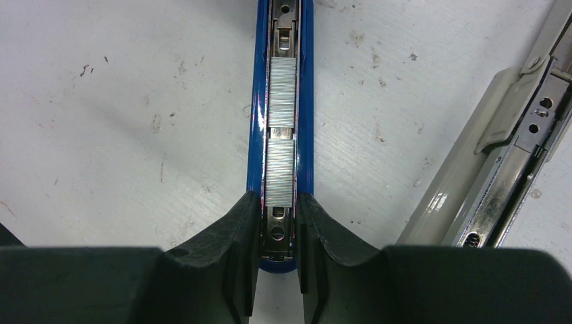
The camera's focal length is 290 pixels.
From the camera's point of view, is the spot at (121,43) or the spot at (487,46) farther away?
A) the spot at (487,46)
B) the spot at (121,43)
-> B
Is the spot at (506,148) in excess of 9.5 centimetres from the lens?
A) No
B) Yes
-> B
The spot at (107,121) farther than the spot at (297,199) by?
A) 5 centimetres
B) 1 centimetre
C) 3 centimetres
D) 2 centimetres
-> A
Quick one: depth of the spot at (214,141)?
A) 28 centimetres
B) 17 centimetres
-> B
what depth is the spot at (51,209) at
A) 33 centimetres
B) 18 centimetres
-> B
What is the direct line distance between the spot at (297,199) and the spot at (214,141)?
A) 7 centimetres
B) 12 centimetres
-> A
How much is the distance from the spot at (121,43) to the spot at (487,46)?
A) 22 centimetres
B) 33 centimetres
C) 14 centimetres
-> A
